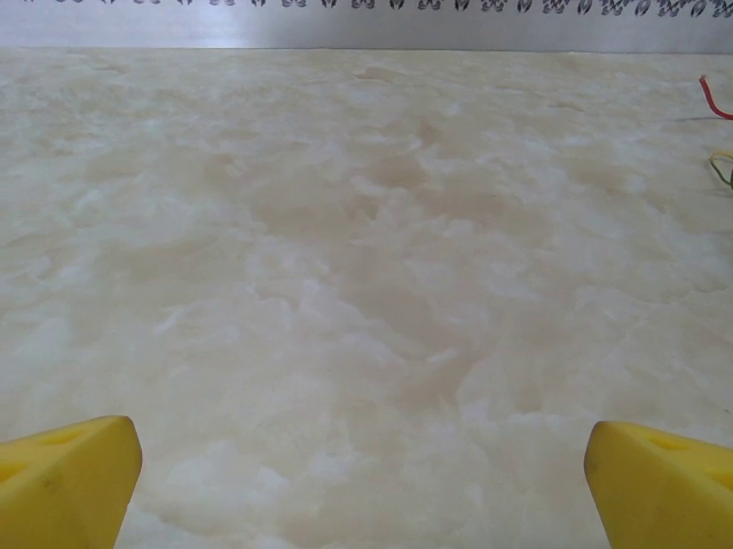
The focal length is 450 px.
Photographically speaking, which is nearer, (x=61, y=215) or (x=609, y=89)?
(x=61, y=215)

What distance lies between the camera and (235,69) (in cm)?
37.2

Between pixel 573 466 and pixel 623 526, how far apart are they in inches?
3.37

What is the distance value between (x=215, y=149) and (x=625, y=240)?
25.2 cm

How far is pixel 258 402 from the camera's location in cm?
17.1

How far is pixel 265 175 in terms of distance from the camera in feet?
0.891

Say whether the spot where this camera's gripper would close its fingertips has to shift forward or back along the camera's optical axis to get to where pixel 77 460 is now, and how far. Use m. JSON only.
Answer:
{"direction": "back", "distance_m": 0.018}

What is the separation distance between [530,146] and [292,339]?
0.225 m

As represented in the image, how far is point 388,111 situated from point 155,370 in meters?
0.248

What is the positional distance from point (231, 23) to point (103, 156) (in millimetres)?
189

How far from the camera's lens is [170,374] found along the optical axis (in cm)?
17.7

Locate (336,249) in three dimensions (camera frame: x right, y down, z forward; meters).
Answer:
(-0.012, -0.014, 0.230)

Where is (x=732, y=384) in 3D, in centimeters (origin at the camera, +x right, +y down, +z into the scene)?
(15.8, 4.5, 18.9)

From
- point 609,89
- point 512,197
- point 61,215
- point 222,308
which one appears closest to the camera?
point 222,308

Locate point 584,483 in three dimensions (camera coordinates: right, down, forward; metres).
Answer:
(0.080, 0.072, 0.157)

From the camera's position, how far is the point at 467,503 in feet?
0.493

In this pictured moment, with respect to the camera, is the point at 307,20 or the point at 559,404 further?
the point at 307,20

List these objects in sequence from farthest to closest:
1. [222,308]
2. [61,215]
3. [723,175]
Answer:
[723,175]
[61,215]
[222,308]

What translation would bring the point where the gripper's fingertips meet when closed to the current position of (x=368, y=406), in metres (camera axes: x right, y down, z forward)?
(0.003, 0.015, 0.079)

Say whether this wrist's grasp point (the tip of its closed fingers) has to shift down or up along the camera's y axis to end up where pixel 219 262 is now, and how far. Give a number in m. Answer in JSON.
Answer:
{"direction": "up", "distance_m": 0.042}

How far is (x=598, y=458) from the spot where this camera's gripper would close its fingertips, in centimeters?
4.8

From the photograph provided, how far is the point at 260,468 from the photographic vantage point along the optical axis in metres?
0.154

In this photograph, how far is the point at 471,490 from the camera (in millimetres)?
153

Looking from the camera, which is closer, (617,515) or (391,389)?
(617,515)

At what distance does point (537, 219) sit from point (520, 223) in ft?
0.042

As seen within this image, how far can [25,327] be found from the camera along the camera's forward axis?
7.37 inches

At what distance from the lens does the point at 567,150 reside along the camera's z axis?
313mm
